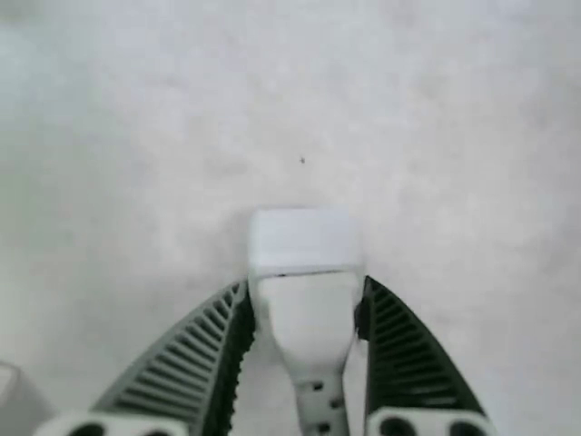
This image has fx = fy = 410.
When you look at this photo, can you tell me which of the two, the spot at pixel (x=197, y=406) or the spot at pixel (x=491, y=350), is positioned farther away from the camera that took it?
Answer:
the spot at pixel (x=491, y=350)
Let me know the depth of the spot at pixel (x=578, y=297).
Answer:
14.9 centimetres
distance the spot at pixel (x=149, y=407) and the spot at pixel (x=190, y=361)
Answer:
1.3 centimetres
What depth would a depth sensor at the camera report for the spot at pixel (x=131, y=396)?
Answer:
8.5 centimetres
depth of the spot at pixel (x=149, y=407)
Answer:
8.3 centimetres
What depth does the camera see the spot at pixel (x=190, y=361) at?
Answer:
9.3 centimetres
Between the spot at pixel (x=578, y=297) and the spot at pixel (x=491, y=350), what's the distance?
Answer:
3.6 centimetres
